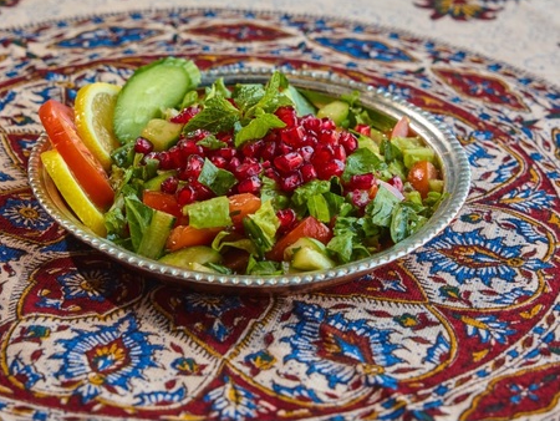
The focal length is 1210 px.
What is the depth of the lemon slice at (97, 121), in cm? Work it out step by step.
Edge pixels: (108, 83), (105, 170)
Actual span ≈ 4.7 cm
Span in the image = √((108 - 105)² + (170 - 83)²) = 87 px
Distance = focal length · actual span / span in the image = 1210 · 4.7 / 87 = 65.4 cm
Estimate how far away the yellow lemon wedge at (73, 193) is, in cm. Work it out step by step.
Edge pixels: (43, 152), (105, 237)
Actual span ≈ 5.2 cm
Span in the image = √((105 - 43)² + (237 - 152)²) = 105 px
Distance = focal length · actual span / span in the image = 1210 · 5.2 / 105 = 59.9 cm
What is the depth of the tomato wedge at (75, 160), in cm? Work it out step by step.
Edge pixels: (46, 101), (106, 209)
Actual span ≈ 6.3 cm
Span in the image = √((106 - 46)² + (209 - 101)²) = 124 px
Distance = focal length · actual span / span in the image = 1210 · 6.3 / 124 = 61.5 cm
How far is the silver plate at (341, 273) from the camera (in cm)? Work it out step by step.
Edge pixels: (28, 179), (472, 179)
Actual span ≈ 21.9 cm
Span in the image = 472 - 28 = 444 px
Distance = focal length · actual span / span in the image = 1210 · 21.9 / 444 = 59.7 cm
